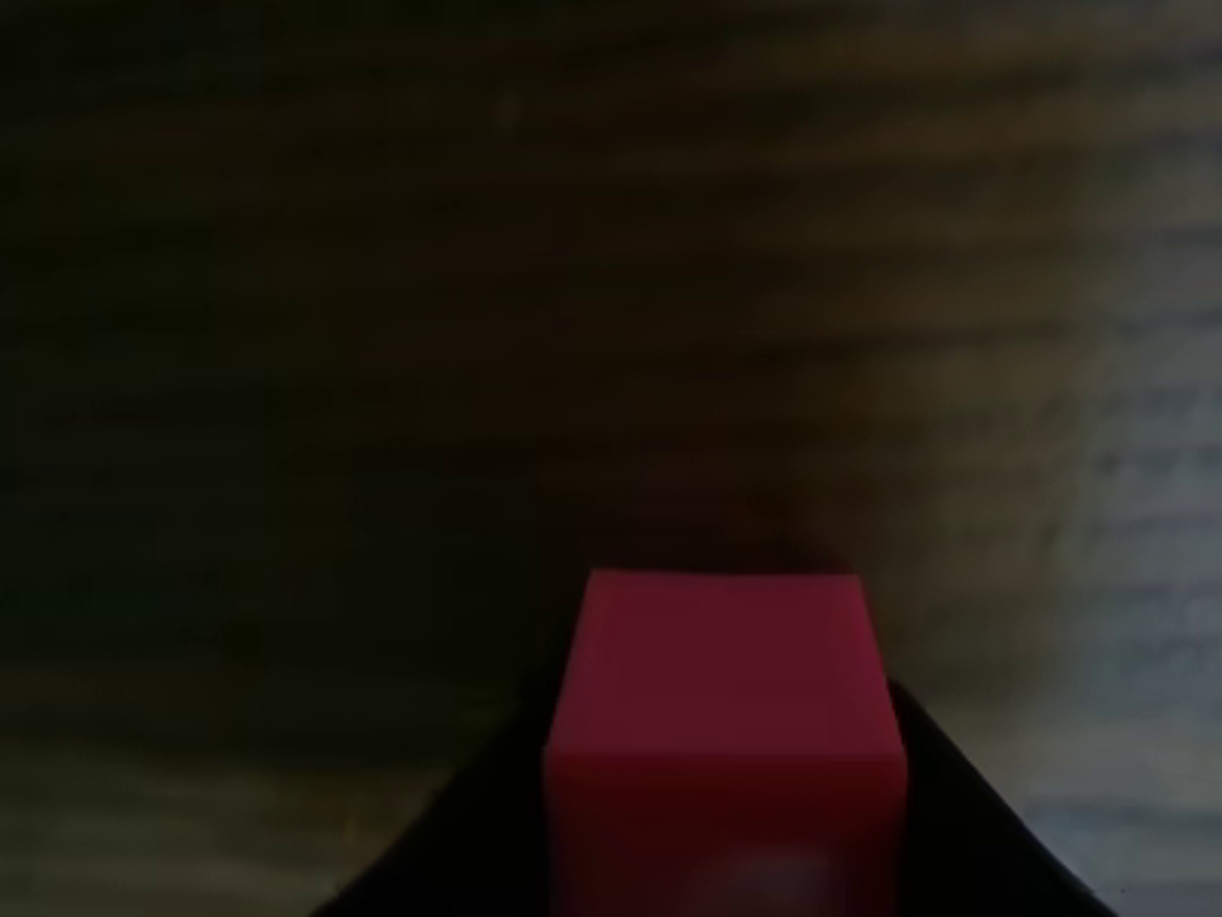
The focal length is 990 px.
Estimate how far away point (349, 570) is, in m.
0.098
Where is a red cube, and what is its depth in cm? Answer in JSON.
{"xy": [725, 759], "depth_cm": 7.3}
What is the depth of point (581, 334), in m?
0.091
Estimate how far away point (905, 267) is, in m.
0.089
